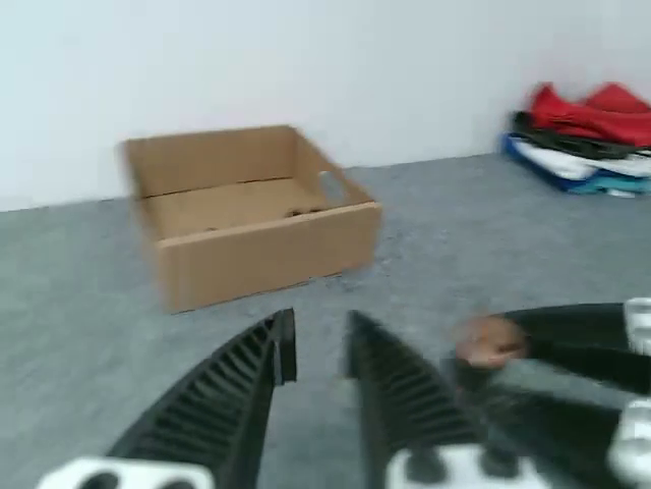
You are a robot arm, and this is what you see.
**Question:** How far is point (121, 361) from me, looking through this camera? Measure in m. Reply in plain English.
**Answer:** Depth: 0.317m.

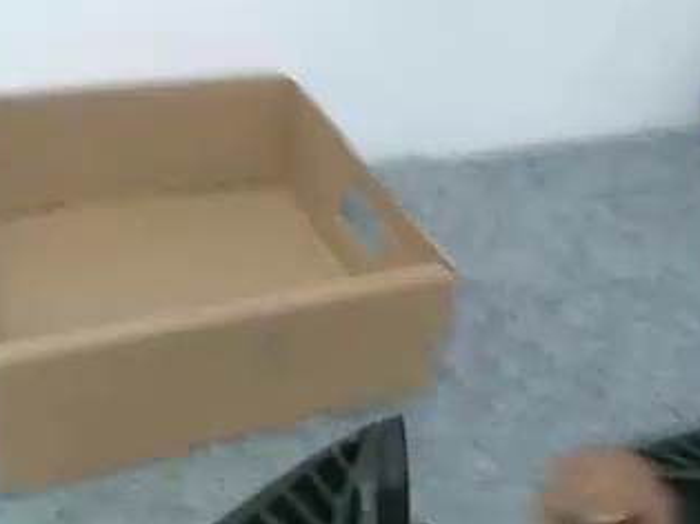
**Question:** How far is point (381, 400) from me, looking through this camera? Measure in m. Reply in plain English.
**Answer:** Depth: 0.448m.

